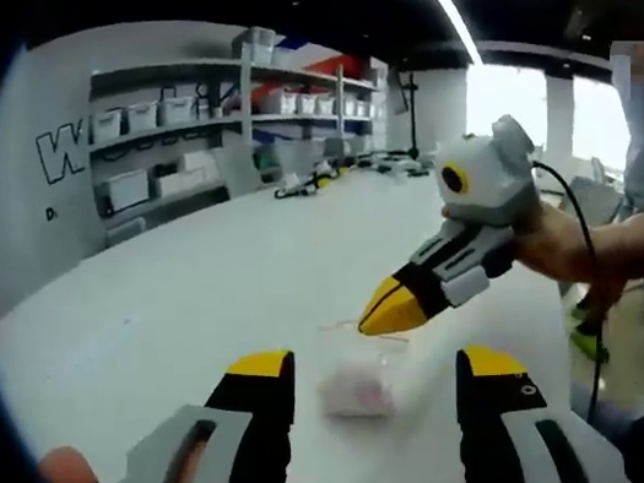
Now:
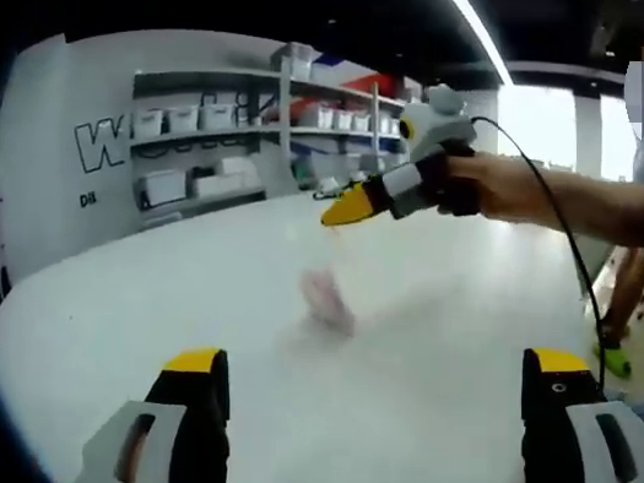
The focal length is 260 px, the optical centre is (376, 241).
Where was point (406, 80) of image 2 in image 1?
[372, 60]
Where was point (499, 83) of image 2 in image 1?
[469, 63]
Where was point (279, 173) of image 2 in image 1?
[239, 166]
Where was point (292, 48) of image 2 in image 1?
[253, 33]
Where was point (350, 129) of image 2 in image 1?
[314, 113]
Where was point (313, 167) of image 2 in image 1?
[277, 154]
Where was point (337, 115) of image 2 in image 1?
[301, 100]
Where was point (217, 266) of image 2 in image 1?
[175, 303]
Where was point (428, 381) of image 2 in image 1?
[403, 455]
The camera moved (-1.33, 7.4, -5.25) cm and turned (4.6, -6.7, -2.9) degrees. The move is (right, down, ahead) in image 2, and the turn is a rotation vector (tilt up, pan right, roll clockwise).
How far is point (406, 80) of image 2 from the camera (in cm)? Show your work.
Same point in image 1: (372, 60)
Lens distortion: too large to triangulate
Depth by eye: about 416.3 cm
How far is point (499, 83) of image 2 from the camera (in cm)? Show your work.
Same point in image 1: (469, 63)
Lens distortion: too large to triangulate
Depth by eye: about 404.2 cm
